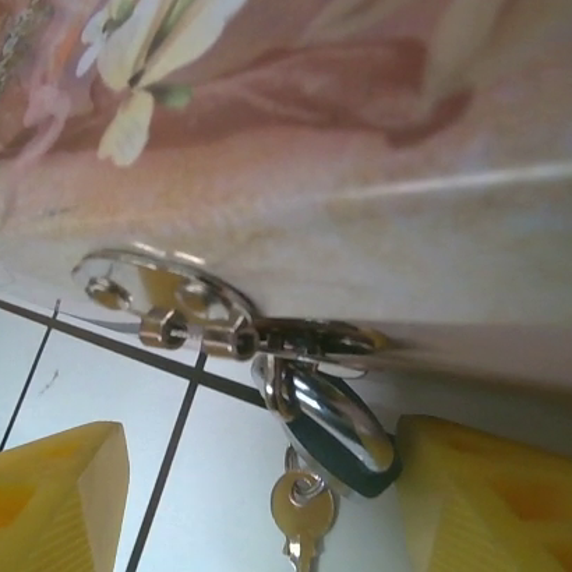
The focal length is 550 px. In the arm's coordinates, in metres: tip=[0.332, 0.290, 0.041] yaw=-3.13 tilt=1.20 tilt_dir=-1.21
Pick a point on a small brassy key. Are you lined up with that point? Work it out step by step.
Small brassy key: pixel (303, 519)
Where the gripper would land if lowered straight down: (356, 473)
Error right in the picture ~ -0.015 m
Error up in the picture ~ -0.007 m
Picture right, in the arm's axes = (cos(yaw), sin(yaw)) = (cos(-3.13), sin(-3.13)) = (-1.000, -0.012)
Picture up, in the arm's axes = (-sin(yaw), cos(yaw)) = (0.012, -1.000)
Move = error right * picture right + error up * picture up = -0.015 * (-1.000, -0.012) + (-0.007) * (0.012, -1.000) = (0.015, 0.007) m
New position = tip + move = (0.332, 0.290) + (0.015, 0.007) = (0.347, 0.297) m
Length of the move = sqrt(0.015**2 + 0.007**2) = 0.017 m
Lined up (within 0.02 m)? 0.017 < 0.02, so yes
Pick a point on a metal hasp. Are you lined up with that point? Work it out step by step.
Metal hasp: pixel (172, 300)
Where the gripper would land if lowered straight down: (356, 473)
Error right in the picture ~ 0.024 m (as if seen from straight overhead; perspective puts the point's pixel left of the landing spot)
Error up in the picture ~ 0.002 m
Picture right, in the arm's axes = (cos(yaw), sin(yaw)) = (cos(-3.13), sin(-3.13)) = (-1.000, -0.012)
Picture up, in the arm's axes = (-sin(yaw), cos(yaw)) = (0.012, -1.000)
Move = error right * picture right + error up * picture up = 0.024 * (-1.000, -0.012) + 0.002 * (0.012, -1.000) = (-0.024, -0.002) m
New position = tip + move = (0.332, 0.290) + (-0.024, -0.002) = (0.308, 0.288) m
Length of the move = sqrt((-0.024)**2 + (-0.002)**2) = 0.024 m
Lined up (within 0.02 m)? 0.024 >= 0.02, so no
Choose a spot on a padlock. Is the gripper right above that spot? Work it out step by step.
Padlock: pixel (338, 461)
Where the gripper would land if lowered straight down: (356, 473)
Error right in the picture ~ 0.016 m (as if seen from straight overhead; perspective puts the point's pixel left of the landing spot)
Error up in the picture ~ -0.005 m (as if seen from straight overhead; perspective puts the point's pixel above the landing spot)
Picture right, in the arm's axes = (cos(yaw), sin(yaw)) = (cos(-3.13), sin(-3.13)) = (-1.000, -0.012)
Picture up, in the arm's axes = (-sin(yaw), cos(yaw)) = (0.012, -1.000)
Move = error right * picture right + error up * picture up = 0.016 * (-1.000, -0.012) + (-0.005) * (0.012, -1.000) = (-0.016, 0.005) m
New position = tip + move = (0.332, 0.290) + (-0.016, 0.005) = (0.316, 0.295) m
Length of the move = sqrt((-0.016)**2 + 0.005**2) = 0.017 m
Lined up (within 0.02 m)? 0.017 < 0.02, so yes
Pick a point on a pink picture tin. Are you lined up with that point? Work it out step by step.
Pink picture tin: pixel (360, 83)
Where the gripper would land if lowered straight down: (356, 473)
Error right in the picture ~ 0.054 m
Error up in the picture ~ 0.000 m
Picture right, in the arm's axes = (cos(yaw), sin(yaw)) = (cos(-3.13), sin(-3.13)) = (-1.000, -0.012)
Picture up, in the arm's axes = (-sin(yaw), cos(yaw)) = (0.012, -1.000)
Move = error right * picture right + error up * picture up = 0.054 * (-1.000, -0.012) + 0.000 * (0.012, -1.000) = (-0.054, -0.001) m
New position = tip + move = (0.332, 0.290) + (-0.054, -0.001) = (0.278, 0.289) m
Length of the move = sqrt((-0.054)**2 + (-0.001)**2) = 0.054 m
Lined up (within 0.02 m)? 0.054 >= 0.02, so no
